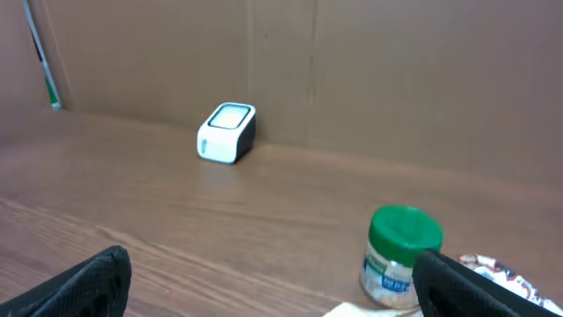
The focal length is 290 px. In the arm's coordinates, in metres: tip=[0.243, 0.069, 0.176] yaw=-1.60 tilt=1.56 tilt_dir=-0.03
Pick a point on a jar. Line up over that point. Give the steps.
Jar: pixel (400, 255)
Where the gripper would land: below the image
Gap right in the image: about 0.110 m
Gap up in the image: about 0.118 m
Image right, in the arm's axes = (cos(yaw), sin(yaw)) = (cos(-1.60), sin(-1.60)) = (-0.029, -1.000)
Image up, in the arm's axes = (-sin(yaw), cos(yaw)) = (1.000, -0.029)
Move = gap right * image right + gap up * image up = 0.110 * (-0.029, -1.000) + 0.118 * (1.000, -0.029) = (0.115, -0.113) m
Goal = tip + move = (0.243, 0.069) + (0.115, -0.113) = (0.358, -0.044) m
Length of the move = sqrt(0.115^2 + (-0.113)^2) = 0.161 m
Already lined up (within 0.02 m)? 0.161 >= 0.02, so no
